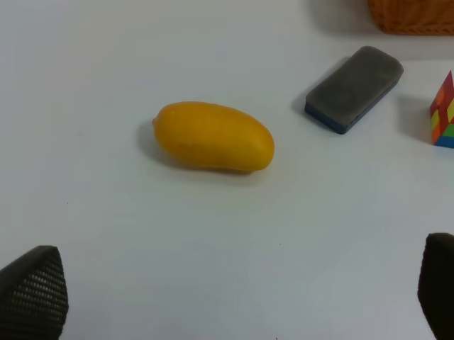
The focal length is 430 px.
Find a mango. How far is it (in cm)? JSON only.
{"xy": [213, 137], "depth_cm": 29.2}
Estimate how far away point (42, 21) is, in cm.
43.3
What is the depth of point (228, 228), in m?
0.301
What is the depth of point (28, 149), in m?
0.342
